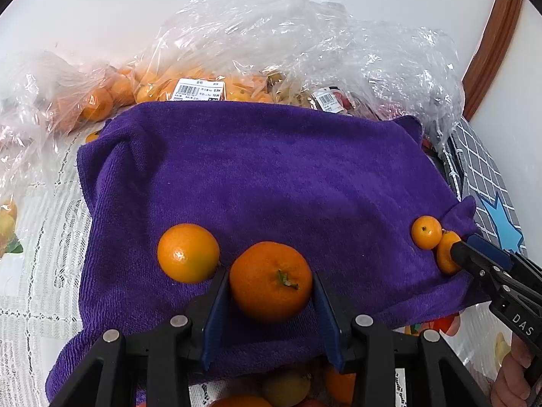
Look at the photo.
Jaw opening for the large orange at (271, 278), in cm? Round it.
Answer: 4 centimeters
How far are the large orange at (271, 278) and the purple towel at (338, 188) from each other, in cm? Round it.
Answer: 13 centimeters
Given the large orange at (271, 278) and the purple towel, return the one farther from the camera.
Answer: The purple towel
